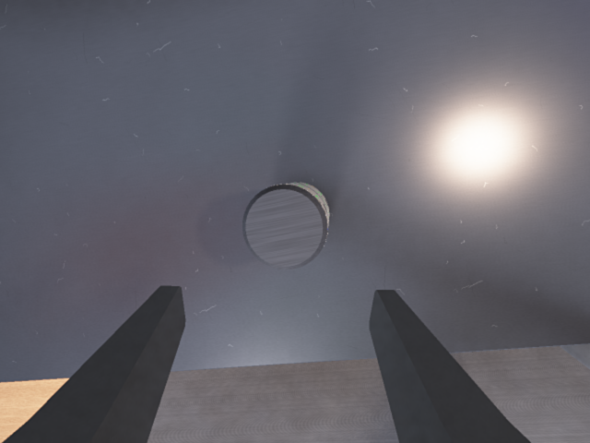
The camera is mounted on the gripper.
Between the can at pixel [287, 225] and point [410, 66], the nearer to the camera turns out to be the can at pixel [287, 225].
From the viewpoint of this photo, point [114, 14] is 380 mm away.
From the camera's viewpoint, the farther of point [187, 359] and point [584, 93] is point [187, 359].
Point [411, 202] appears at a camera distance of 370 mm.
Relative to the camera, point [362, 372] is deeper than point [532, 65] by 581 mm.
